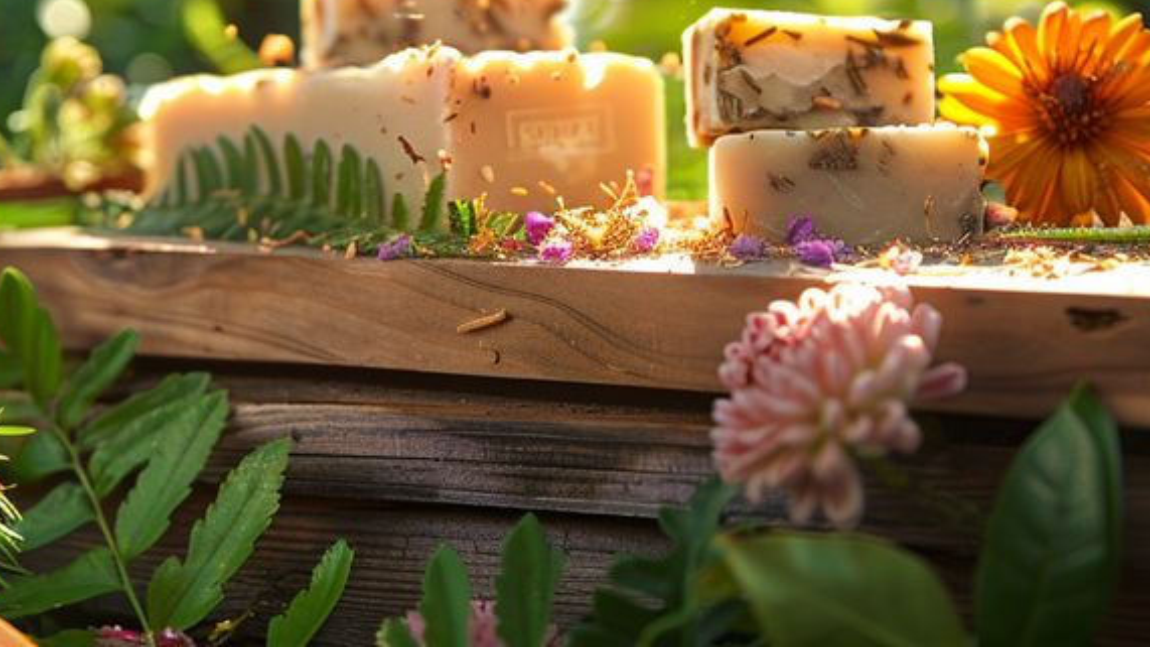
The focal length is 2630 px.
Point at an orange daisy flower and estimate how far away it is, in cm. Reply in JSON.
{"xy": [1078, 117], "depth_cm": 72.8}
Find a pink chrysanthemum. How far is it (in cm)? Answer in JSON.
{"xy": [826, 394], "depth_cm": 59.5}
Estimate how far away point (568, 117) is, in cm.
75.9
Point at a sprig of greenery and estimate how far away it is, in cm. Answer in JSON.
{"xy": [309, 200], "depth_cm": 77.6}
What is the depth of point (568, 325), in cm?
67.6
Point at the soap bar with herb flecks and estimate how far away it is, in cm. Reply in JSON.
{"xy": [852, 182], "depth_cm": 70.1}
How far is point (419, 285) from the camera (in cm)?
70.6
